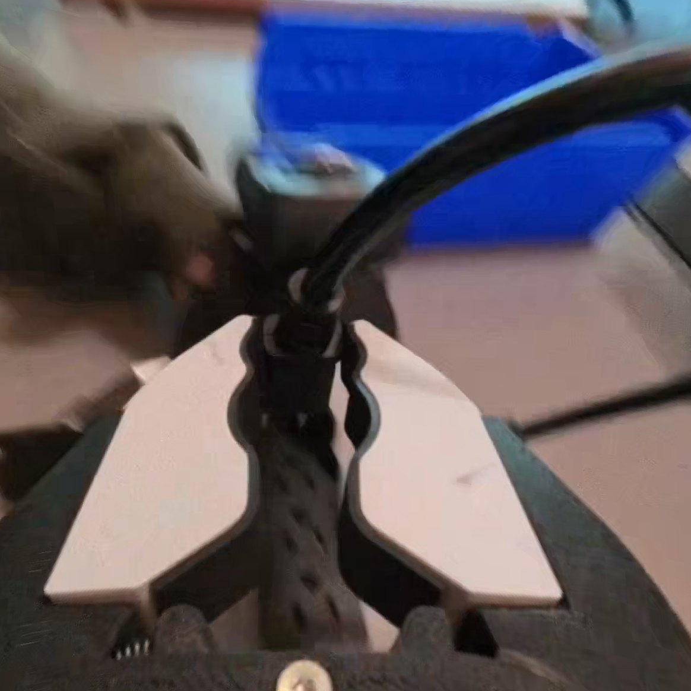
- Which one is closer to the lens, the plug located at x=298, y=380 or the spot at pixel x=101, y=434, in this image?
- The spot at pixel x=101, y=434.
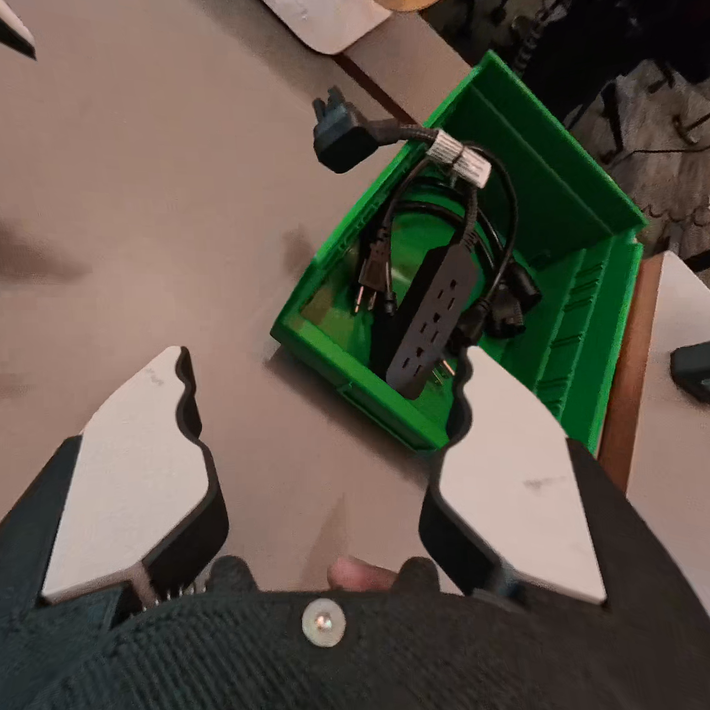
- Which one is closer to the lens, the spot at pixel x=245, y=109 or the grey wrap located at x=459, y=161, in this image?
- The grey wrap located at x=459, y=161.
